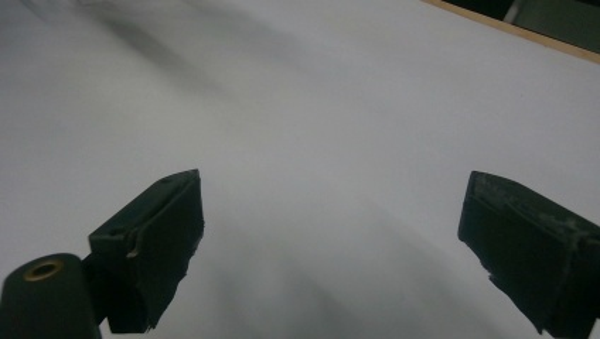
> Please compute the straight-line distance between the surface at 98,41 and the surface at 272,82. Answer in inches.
6.2 in
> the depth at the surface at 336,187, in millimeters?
175 mm
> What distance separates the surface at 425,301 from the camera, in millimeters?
136 mm
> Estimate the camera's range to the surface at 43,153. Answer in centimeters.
17.6 cm
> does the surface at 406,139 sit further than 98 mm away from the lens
yes
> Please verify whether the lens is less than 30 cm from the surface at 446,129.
yes
